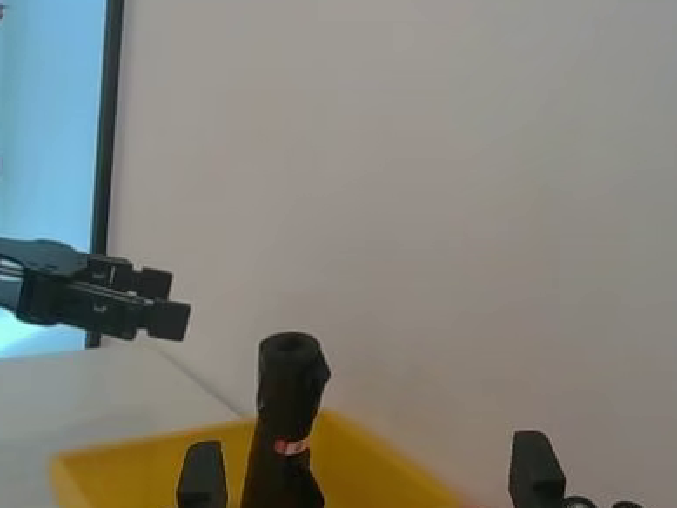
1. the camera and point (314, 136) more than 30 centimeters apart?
yep
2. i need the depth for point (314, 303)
approximately 63.7 centimeters
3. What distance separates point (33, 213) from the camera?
approximately 133.4 centimeters
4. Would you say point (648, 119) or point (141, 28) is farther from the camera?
point (141, 28)
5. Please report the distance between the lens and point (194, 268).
approximately 79.6 centimeters
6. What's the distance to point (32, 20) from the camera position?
approximately 131.1 centimeters
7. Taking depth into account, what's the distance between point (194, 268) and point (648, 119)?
approximately 53.2 centimeters
